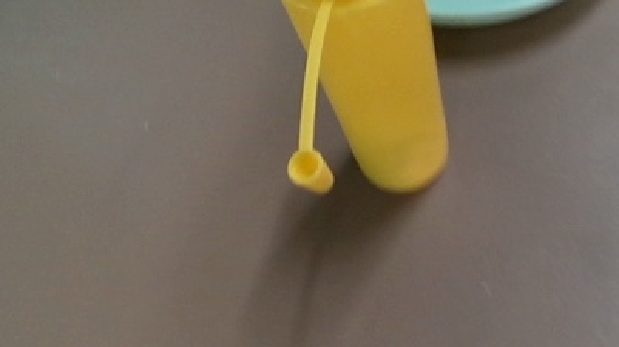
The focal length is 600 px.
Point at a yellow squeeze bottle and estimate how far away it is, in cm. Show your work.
Pixel: (357, 56)
Edge pixels: (287, 14), (425, 4)
Apparent size = √((425 − 287)² + (14 − 4)²) = 138 px
True size ≈ 4.5 cm
Depth = focal length × true size / apparent size = 600 × 4.5 / 138 = 19.6 cm
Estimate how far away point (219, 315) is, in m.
0.289
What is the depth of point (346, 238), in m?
0.296
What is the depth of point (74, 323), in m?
0.300
